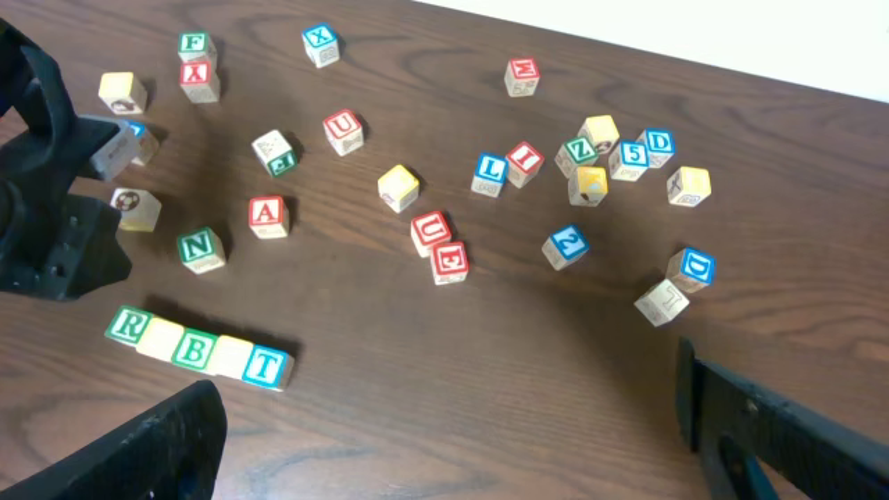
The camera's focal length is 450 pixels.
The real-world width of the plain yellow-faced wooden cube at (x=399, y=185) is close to 3.7 cm.
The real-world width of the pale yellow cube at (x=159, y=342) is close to 3.0 cm.
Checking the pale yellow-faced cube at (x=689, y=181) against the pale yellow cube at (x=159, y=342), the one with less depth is the pale yellow cube.
